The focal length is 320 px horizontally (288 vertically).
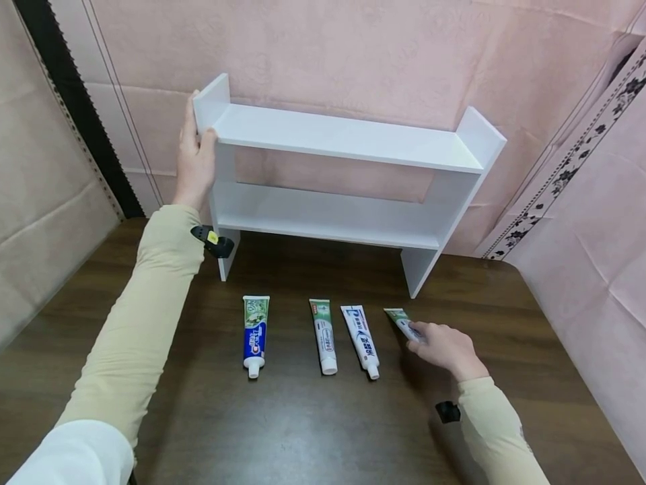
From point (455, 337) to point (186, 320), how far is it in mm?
469

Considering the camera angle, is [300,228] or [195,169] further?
[300,228]

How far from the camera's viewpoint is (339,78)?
533mm

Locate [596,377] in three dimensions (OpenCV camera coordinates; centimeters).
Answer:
(48.6, 26.6, 56.4)

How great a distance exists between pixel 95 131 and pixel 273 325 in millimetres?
535

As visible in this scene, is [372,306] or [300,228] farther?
[372,306]

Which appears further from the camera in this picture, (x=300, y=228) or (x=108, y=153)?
(x=108, y=153)

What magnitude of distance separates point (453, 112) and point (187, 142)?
44.0 centimetres

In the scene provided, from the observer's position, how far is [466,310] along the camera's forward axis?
2.280ft

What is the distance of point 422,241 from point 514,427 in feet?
1.084

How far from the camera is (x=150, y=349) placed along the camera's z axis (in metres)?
0.322

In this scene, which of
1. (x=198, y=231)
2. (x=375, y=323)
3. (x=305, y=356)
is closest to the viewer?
(x=198, y=231)

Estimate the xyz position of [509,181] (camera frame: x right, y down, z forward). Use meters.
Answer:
(0.401, -0.145, 0.682)

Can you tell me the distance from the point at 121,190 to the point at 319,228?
0.490m

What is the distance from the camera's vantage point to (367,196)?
27.52 inches

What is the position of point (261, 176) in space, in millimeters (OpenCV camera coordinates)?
(-133, -158, 688)

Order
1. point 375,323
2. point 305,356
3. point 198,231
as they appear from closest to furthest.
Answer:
point 198,231
point 305,356
point 375,323

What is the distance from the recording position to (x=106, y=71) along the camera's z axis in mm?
536

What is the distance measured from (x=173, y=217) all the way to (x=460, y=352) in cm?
43.0

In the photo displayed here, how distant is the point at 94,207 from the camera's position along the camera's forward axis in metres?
0.702

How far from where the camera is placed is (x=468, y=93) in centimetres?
53.6

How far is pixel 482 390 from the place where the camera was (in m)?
0.409

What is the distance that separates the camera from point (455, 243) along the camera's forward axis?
31.56 inches
